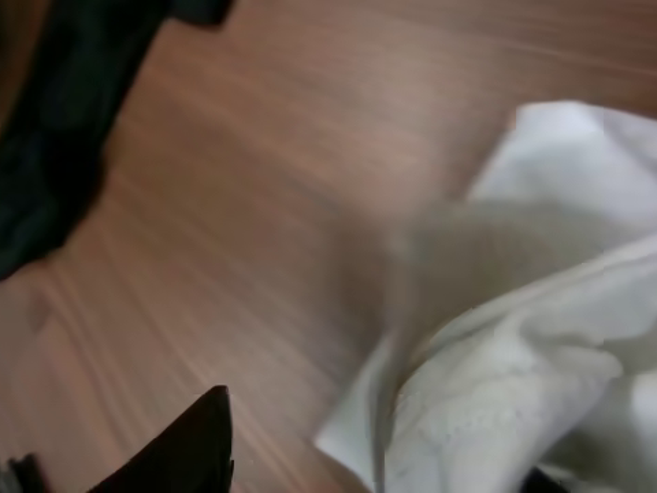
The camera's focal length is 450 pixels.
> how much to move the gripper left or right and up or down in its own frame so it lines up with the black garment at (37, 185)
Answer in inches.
Shift 9.8 in left and 1.4 in down.
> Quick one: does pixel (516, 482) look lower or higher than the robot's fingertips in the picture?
In the picture, pixel (516, 482) appears lower than the robot's fingertips.
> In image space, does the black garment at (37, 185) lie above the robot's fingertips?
Yes.
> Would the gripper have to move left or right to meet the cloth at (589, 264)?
Right, no doubt.
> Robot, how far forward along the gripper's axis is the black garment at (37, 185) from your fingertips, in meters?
0.278 m or so.
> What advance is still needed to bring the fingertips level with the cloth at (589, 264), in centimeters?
The cloth at (589, 264): 7.5 cm.
